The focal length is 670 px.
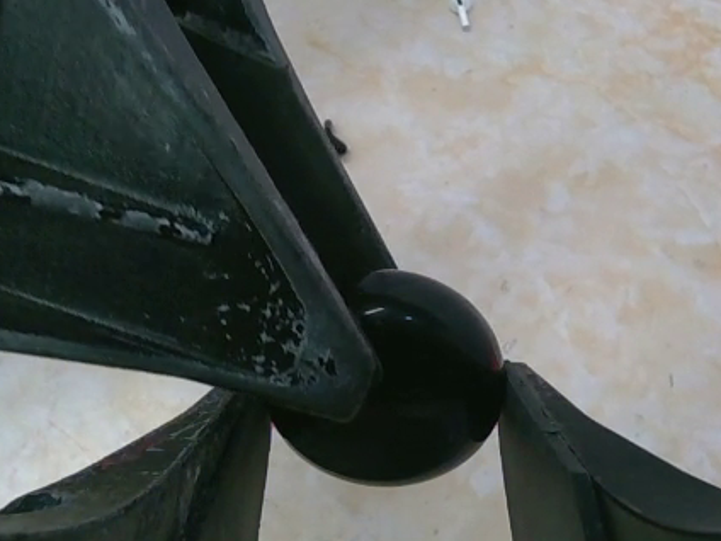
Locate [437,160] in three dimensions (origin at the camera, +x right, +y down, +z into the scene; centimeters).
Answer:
(5.1, -7.2, 43.7)

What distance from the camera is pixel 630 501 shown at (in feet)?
0.23

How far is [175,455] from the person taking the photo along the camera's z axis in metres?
0.09

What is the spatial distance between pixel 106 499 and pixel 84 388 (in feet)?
1.04

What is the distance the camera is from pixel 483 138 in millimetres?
446

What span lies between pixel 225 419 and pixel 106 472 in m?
0.02

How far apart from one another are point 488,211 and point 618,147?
107 millimetres

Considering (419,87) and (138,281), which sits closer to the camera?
(138,281)

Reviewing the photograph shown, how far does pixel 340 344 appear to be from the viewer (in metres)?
0.10

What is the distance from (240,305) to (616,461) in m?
0.06

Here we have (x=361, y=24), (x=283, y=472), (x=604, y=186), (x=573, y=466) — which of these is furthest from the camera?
(x=361, y=24)

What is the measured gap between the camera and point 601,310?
1.236ft

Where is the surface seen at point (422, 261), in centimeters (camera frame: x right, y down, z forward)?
(3.8, -0.5, 39.8)

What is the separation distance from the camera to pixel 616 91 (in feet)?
1.52

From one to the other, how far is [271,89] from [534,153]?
0.33m

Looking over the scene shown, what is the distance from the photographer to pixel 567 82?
1.542 feet

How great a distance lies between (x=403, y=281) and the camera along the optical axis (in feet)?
0.43

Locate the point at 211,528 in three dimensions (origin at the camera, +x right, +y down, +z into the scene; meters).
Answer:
(-0.021, 0.037, 0.096)

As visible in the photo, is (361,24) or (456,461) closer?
(456,461)

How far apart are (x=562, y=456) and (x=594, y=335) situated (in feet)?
0.98

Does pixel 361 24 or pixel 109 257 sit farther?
pixel 361 24

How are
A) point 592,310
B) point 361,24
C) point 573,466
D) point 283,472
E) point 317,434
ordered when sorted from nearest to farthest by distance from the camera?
1. point 573,466
2. point 317,434
3. point 283,472
4. point 592,310
5. point 361,24

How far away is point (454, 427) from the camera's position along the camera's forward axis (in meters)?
0.12
